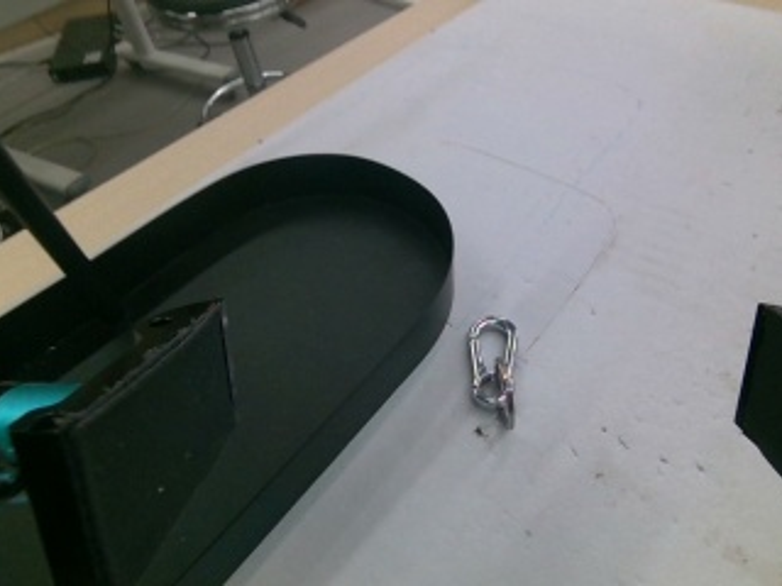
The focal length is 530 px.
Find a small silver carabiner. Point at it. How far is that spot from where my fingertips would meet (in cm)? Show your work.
Where the fingertips would meet: pixel (478, 328), depth ≈ 11.4 cm
Small silver carabiner: pixel (494, 396), depth ≈ 23.4 cm
Ahead = object depth - fingertip depth = 23.4 - 11.4 = 12.0 cm
Right of the fingertips ≈ 1.8 cm
Down from the fingertips ≈ 3.8 cm
Total distance = √(ahead² + right² + down²) = √(12.0² + 1.8² + 3.8²) = 12.7 cm
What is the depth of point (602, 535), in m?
0.20
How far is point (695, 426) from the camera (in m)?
0.22
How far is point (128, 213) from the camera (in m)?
0.35
